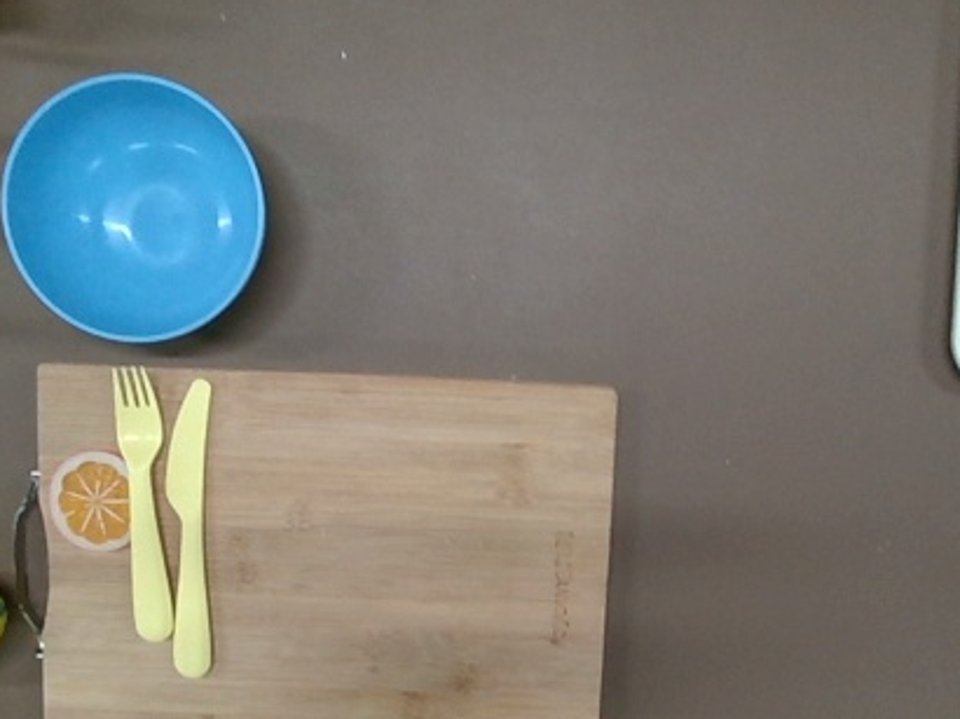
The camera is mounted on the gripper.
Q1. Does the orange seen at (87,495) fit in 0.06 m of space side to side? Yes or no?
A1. Yes

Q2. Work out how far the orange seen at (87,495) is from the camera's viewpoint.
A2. 51.1 cm

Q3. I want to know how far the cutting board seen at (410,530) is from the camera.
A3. 52.1 cm

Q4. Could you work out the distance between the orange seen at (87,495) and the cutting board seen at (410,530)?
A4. 18.3 cm

